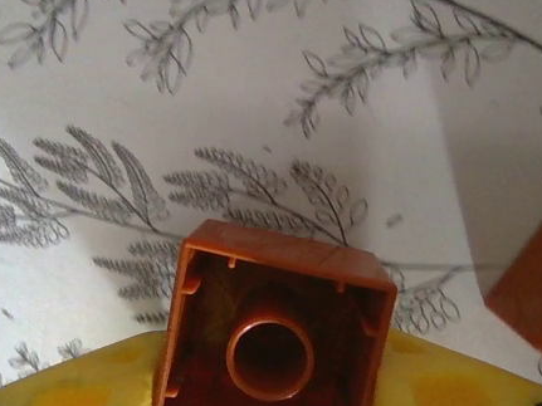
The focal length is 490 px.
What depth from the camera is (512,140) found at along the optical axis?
0.296ft

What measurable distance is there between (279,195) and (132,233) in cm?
2.9

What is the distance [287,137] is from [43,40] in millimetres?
51

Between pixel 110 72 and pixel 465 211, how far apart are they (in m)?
0.072

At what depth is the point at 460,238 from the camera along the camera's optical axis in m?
0.093

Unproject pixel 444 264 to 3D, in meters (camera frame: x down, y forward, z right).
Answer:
(0.011, 0.094, 0.032)

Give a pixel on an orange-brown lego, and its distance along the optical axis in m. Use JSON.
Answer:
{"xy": [279, 350], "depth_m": 0.084}

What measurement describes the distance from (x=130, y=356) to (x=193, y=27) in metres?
0.059

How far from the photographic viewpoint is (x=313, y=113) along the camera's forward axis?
3.58 inches

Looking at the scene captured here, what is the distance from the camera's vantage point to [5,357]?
10.0 cm

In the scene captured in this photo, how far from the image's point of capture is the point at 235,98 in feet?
0.298

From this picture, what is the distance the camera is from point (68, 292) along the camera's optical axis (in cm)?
9.7

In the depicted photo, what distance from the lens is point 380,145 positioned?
9.1cm

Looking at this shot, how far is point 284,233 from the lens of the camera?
94mm

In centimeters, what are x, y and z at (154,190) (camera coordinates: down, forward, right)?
(-0.2, 9.4, -2.3)
